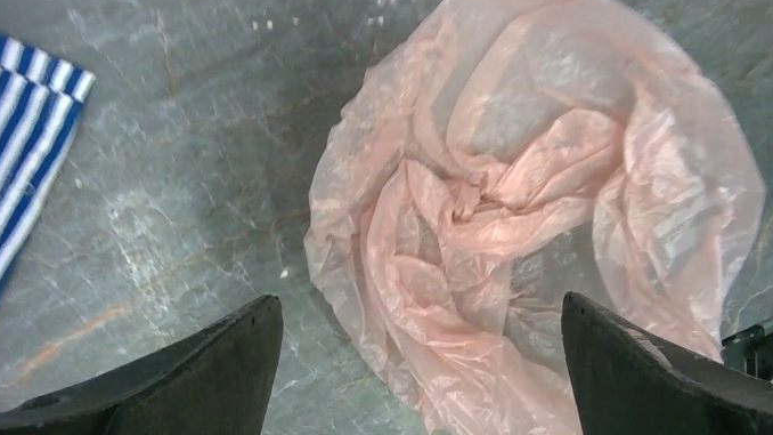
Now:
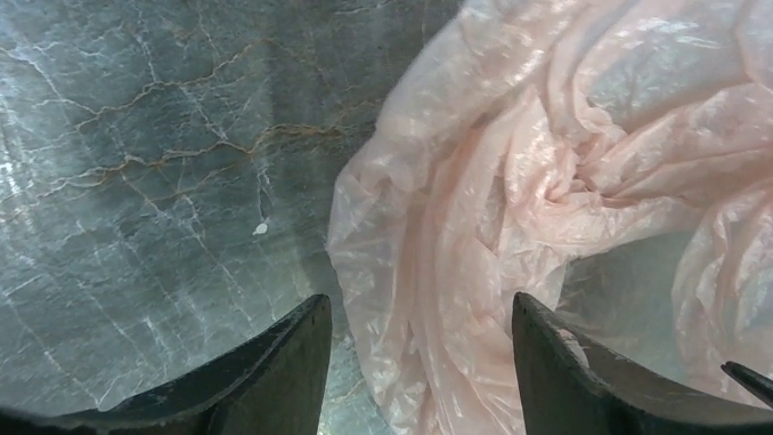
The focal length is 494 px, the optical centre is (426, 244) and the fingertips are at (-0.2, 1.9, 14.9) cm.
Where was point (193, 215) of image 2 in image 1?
[243, 271]
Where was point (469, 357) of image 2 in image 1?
[420, 331]
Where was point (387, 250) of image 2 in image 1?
[346, 275]
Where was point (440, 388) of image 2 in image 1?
[411, 359]
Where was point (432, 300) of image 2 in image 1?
[378, 298]
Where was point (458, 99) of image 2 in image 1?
[358, 177]
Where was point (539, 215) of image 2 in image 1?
[454, 232]
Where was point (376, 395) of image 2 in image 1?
[379, 374]
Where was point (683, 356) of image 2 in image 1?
[621, 308]
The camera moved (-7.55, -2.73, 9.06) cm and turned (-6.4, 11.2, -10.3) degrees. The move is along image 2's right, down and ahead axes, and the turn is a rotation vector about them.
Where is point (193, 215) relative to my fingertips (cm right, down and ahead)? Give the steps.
Match in image 1: (243, 271)
Lens distortion: small
Without the rotation = (243, 271) rotated by (6.4, -11.2, 10.3) degrees = (125, 170)
Disparity in x = 125 - 193 = -68 px
Pixels from centre = 125 - 426 = -301 px
Depth = (focal length * move right - pixels from centre * move ahead) / disparity = (494 * (-7.55) - (-301) * 9.06) / (-68) = (-3729.7 - (-2727.06)) / (-68) = -1002.64 / (-68) = 14.7 cm
Right of the camera = (x - centre x) * depth / focal length = (193 - 426) * 14.7 / 494 = -6.9 cm
Down from the camera = (y - centre y) * depth / focal length = (215 - 244) * 14.7 / 494 = -0.9 cm
From the fingertips = (right, down, depth) - fingertips = (-6.9, -0.9, 14.7) - (-0.2, 1.9, 14.9) = (-6.7, -2.8, -0.2) cm
Would the fingertips close on that exact spot? no
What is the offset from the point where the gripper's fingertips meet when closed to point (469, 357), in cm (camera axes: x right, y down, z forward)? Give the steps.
Match in image 1: (420, 331)
Lens distortion: small
Without the rotation = (420, 331) rotated by (6.4, -11.2, 10.3) degrees = (312, 265)
Disparity in x = 312 - 469 = -157 px
Pixels from centre = 312 - 426 = -114 px
Depth = (focal length * move right - pixels from centre * move ahead) / disparity = (494 * (-7.55) - (-114) * 9.06) / (-157) = (-3729.7 - (-1032.84)) / (-157) = -2696.86 / (-157) = 17.2 cm
Right of the camera = (x - centre x) * depth / focal length = (469 - 426) * 17.2 / 494 = 1.5 cm
Down from the camera = (y - centre y) * depth / focal length = (357 - 244) * 17.2 / 494 = 3.9 cm
From the fingertips = (right, down, depth) - fingertips = (1.5, 3.9, 17.2) - (-0.2, 1.9, 14.9) = (1.7, 2.0, 2.3) cm
Would the fingertips close on that exact spot? no
